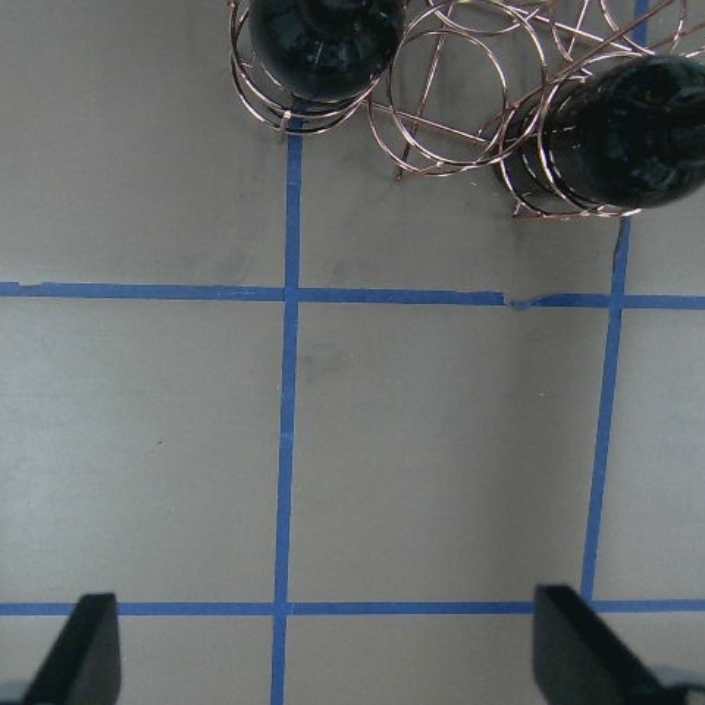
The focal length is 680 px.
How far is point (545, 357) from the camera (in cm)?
49.6
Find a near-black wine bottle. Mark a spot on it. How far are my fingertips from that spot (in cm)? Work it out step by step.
Where the fingertips would meet: pixel (322, 603), depth: about 16.0 cm
Near-black wine bottle: pixel (323, 50), depth: about 29.2 cm
Ahead = object depth - fingertip depth = 29.2 - 16.0 = 13.2 cm
Right of the fingertips: about 1.0 cm
Down from the fingertips: about -18.8 cm
Straight-line distance = sqrt(ahead^2 + right^2 + down^2) = sqrt(13.2^2 + 1.0^2 + (-18.8)^2) = 23.0 cm
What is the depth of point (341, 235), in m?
0.47
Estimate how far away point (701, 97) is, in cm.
28.3
